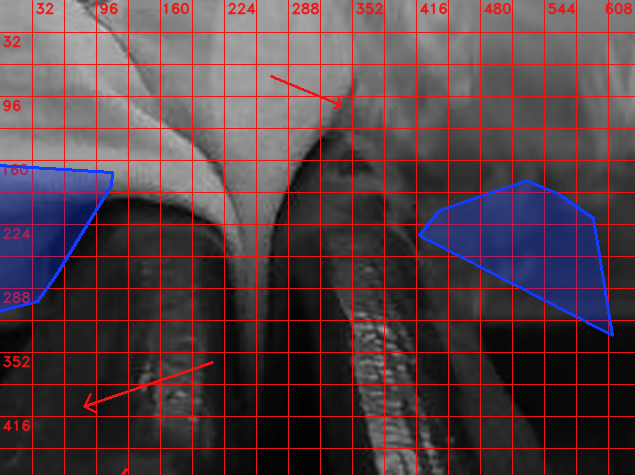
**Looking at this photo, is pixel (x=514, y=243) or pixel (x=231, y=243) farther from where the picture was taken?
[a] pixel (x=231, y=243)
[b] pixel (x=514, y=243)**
b

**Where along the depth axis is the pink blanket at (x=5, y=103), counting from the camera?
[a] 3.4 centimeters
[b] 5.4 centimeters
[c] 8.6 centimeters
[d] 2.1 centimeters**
c

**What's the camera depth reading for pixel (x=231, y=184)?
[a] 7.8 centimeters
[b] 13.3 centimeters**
a

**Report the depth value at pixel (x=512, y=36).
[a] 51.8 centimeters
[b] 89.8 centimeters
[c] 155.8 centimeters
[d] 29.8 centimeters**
a

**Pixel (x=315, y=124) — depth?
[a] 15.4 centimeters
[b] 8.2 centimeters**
b

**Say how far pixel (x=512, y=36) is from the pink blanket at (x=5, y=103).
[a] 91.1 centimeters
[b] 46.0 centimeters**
b

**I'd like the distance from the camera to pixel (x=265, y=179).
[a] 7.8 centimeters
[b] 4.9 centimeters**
a

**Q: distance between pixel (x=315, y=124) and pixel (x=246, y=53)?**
1.1 centimeters

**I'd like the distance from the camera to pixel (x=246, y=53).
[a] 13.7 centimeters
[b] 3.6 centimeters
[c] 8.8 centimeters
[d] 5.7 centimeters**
c

